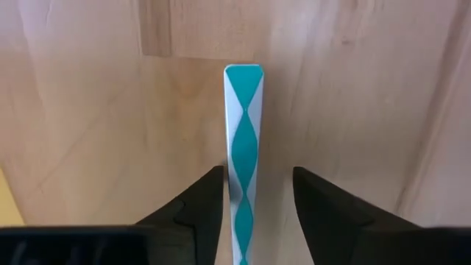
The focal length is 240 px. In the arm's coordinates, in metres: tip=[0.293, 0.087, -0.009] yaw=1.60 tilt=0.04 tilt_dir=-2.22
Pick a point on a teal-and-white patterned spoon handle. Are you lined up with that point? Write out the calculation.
Teal-and-white patterned spoon handle: pixel (243, 170)
Going straight down, the gripper lands at: (259, 176)
Error right in the picture: about -0.007 m
Error up in the picture: about 0.009 m
Picture right, in the arm's axes = (cos(yaw), sin(yaw)) = (cos(1.60), sin(1.60)) = (-0.029, 1.000)
Picture up, in the arm's axes = (-sin(yaw), cos(yaw)) = (-1.000, -0.029)
Move = error right * picture right + error up * picture up = -0.007 * (-0.029, 1.000) + 0.009 * (-1.000, -0.029) = (-0.009, -0.007) m
Target = tip + move = (0.293, 0.087) + (-0.009, -0.007) = (0.284, 0.080) m
Length of the move = sqrt((-0.009)^2 + (-0.007)^2) = 0.011 m
Lined up (within 0.02 m)? 0.011 < 0.02, so yes
